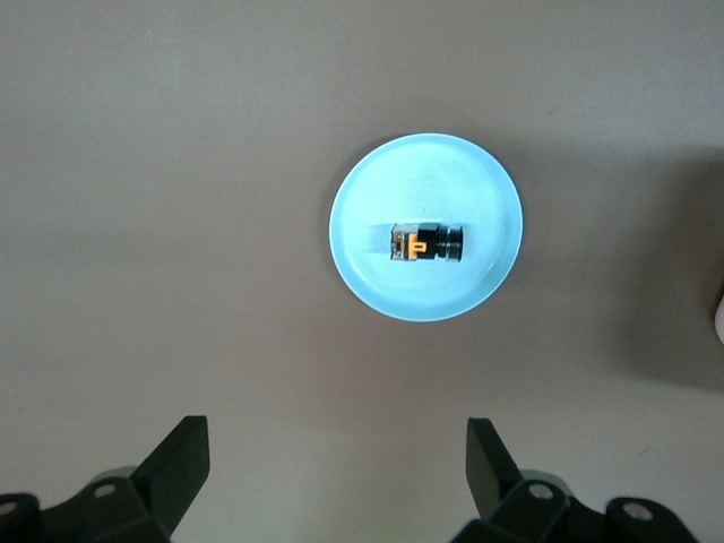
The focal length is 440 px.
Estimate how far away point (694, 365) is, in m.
0.486
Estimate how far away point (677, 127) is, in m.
0.404
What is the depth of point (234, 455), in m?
0.542
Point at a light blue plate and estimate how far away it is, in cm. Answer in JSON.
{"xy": [423, 178], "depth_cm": 42.2}
